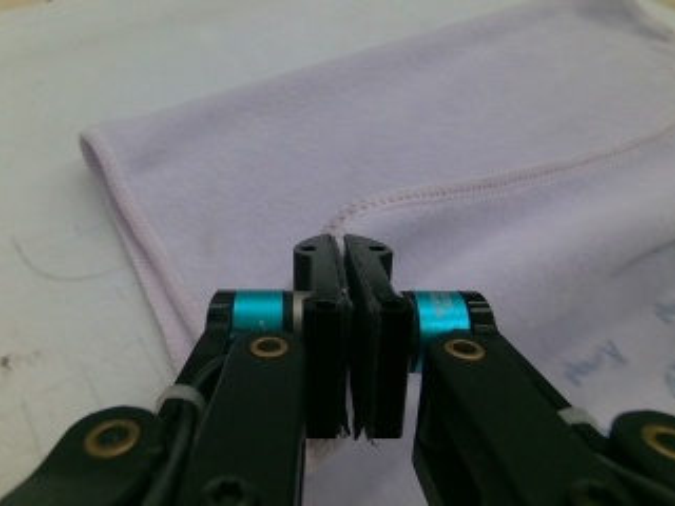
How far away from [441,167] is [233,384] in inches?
7.16

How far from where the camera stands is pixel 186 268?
0.167 meters

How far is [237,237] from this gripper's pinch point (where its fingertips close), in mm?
78

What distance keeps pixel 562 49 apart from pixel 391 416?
0.313 meters

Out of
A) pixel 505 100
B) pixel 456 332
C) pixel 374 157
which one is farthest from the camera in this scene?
pixel 505 100

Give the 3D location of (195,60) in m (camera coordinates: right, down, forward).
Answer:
(-0.083, -0.113, 0.259)

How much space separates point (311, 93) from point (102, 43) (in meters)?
0.134

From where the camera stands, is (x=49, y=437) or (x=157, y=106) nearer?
(x=49, y=437)

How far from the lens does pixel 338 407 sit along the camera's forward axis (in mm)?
82

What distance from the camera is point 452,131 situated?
242mm

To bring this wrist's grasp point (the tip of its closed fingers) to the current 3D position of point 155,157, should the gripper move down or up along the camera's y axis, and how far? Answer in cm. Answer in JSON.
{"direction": "up", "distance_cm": 4.9}

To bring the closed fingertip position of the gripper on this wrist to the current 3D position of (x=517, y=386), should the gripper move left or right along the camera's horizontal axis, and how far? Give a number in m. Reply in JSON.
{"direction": "right", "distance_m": 0.025}

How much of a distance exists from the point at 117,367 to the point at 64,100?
0.157 m

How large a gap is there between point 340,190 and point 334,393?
0.132 metres

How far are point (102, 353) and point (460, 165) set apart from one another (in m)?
0.176

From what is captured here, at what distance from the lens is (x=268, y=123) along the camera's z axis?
0.728 ft

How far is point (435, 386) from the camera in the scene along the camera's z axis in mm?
71

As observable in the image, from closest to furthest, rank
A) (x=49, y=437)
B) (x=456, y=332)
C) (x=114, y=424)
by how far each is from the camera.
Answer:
(x=114, y=424) → (x=456, y=332) → (x=49, y=437)

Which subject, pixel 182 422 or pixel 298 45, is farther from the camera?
pixel 298 45

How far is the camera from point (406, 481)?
137 mm

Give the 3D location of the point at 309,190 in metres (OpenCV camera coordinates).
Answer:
(-0.013, -0.027, 0.200)

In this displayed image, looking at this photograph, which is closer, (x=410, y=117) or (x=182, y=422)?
(x=182, y=422)

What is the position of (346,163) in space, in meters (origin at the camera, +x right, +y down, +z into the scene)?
(0.004, -0.042, 0.214)

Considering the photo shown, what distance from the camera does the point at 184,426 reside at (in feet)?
0.197

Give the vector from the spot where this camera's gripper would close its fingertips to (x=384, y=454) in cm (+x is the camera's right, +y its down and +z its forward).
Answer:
(1.5, 5.4, 2.6)

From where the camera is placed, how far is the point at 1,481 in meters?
0.119

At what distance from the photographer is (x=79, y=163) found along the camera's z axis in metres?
0.196
